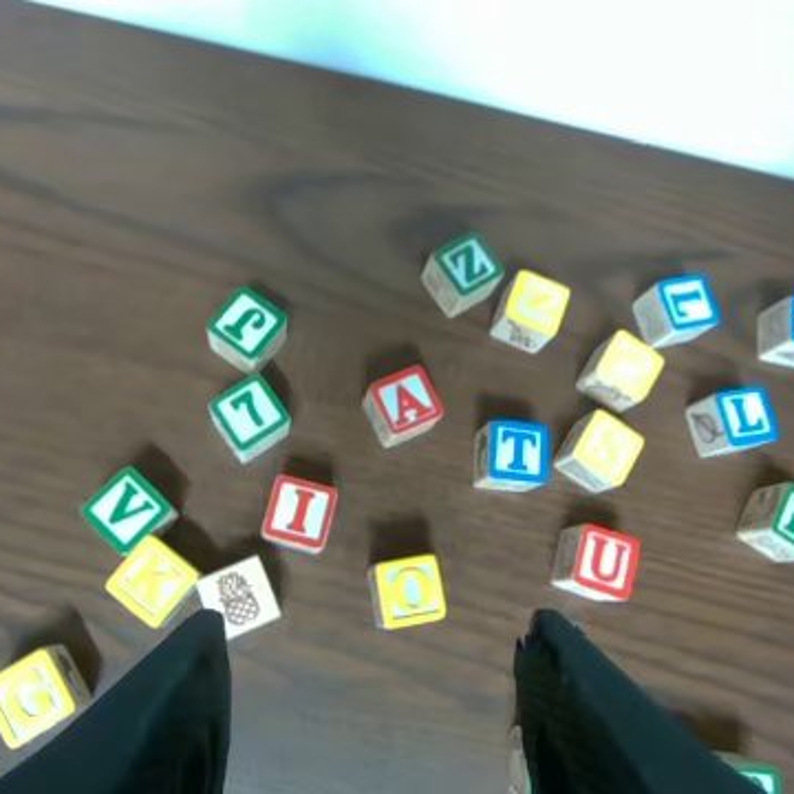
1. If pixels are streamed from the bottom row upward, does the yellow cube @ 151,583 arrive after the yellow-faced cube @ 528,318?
no
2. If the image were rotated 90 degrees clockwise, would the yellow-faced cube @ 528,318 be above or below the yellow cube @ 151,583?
below
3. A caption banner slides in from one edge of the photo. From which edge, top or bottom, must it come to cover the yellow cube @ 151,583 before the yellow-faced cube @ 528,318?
bottom
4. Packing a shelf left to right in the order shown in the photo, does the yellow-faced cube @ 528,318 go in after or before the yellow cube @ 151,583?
after
